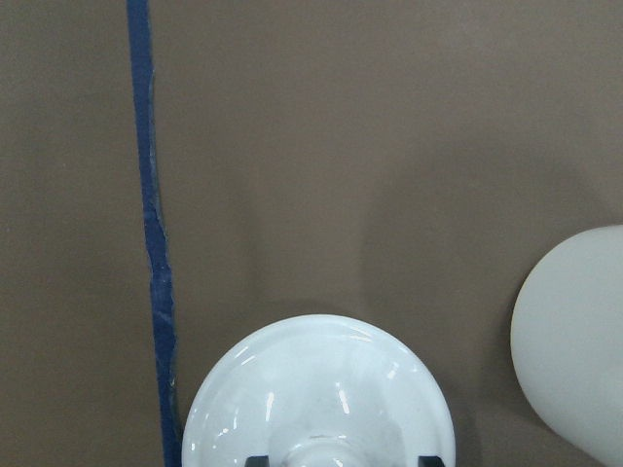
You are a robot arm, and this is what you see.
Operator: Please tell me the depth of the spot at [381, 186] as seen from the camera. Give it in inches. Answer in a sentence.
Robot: Relative to the camera, the spot at [381, 186] sits at a depth of 8 inches.
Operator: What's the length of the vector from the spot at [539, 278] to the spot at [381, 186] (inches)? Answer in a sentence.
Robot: The 3D distance between the spot at [539, 278] and the spot at [381, 186] comes to 3 inches.
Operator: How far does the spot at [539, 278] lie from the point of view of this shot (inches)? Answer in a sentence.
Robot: The range from the camera to the spot at [539, 278] is 7 inches.
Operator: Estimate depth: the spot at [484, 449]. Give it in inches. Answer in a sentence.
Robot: The camera sees the spot at [484, 449] at a depth of 8 inches.
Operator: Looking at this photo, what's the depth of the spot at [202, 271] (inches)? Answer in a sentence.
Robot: The distance from the camera to the spot at [202, 271] is 8 inches.
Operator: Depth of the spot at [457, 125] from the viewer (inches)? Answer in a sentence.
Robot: From the viewpoint of this photo, the spot at [457, 125] is 8 inches away.
